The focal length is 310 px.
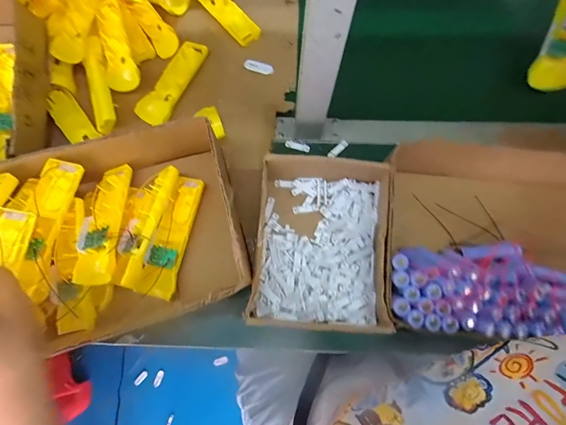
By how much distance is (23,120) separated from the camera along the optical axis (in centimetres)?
39.6

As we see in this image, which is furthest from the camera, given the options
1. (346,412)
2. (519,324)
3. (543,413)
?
(519,324)

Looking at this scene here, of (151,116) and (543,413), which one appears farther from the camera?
(151,116)

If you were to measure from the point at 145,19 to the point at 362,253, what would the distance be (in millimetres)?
506

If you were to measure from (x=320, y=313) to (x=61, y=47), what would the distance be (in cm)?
54.0

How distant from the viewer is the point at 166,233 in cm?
40.0

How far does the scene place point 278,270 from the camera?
0.409 m

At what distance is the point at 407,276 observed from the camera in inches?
14.13

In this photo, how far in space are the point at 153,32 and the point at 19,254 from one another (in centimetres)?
40.7

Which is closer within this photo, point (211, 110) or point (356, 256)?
point (356, 256)

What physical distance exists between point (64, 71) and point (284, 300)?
0.493 meters

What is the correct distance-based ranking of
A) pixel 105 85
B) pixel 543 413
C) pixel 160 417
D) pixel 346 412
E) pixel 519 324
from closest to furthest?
pixel 543 413
pixel 346 412
pixel 519 324
pixel 105 85
pixel 160 417

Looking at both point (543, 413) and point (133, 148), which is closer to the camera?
point (543, 413)

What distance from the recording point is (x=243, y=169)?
46.5 centimetres

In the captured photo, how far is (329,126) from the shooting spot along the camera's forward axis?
1.574 ft

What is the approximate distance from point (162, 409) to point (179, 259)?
90.7 centimetres

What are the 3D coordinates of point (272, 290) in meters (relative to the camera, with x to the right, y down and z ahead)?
(-0.014, 0.099, 0.389)

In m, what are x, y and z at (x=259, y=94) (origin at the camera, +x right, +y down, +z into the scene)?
(-0.039, -0.194, 0.504)

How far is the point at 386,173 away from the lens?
0.403 m

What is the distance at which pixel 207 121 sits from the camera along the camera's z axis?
1.213ft

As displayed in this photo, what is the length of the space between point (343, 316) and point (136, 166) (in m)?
0.344

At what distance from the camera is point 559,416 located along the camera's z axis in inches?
7.97

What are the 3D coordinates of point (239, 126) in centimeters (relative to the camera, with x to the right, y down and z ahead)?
(-7.1, -13.8, 48.9)
